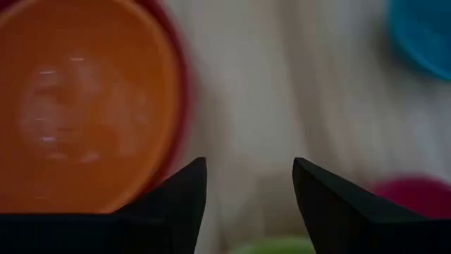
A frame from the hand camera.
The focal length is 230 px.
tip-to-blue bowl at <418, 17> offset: Right by 0.184 m / up by 0.080 m / forward by 0.158 m.
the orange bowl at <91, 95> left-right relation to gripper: Left.
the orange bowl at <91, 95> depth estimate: 0.238 m.
